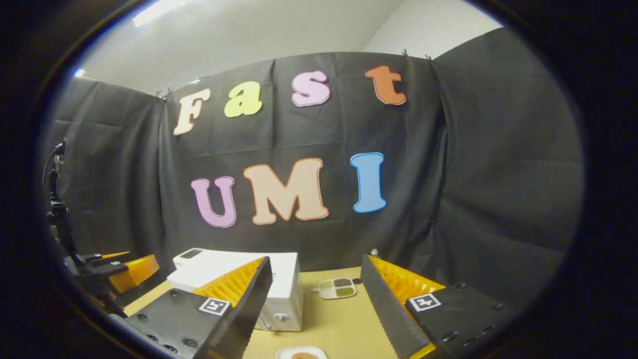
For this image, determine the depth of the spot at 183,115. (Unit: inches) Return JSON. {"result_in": 31.5}
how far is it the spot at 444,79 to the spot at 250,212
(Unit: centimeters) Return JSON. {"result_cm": 134.9}
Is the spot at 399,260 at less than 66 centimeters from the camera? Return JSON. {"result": false}
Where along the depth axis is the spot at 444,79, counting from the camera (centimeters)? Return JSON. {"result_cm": 69.6}
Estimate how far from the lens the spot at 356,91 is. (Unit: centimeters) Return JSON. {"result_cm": 80.8}
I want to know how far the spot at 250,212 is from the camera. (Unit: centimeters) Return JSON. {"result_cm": 81.1}
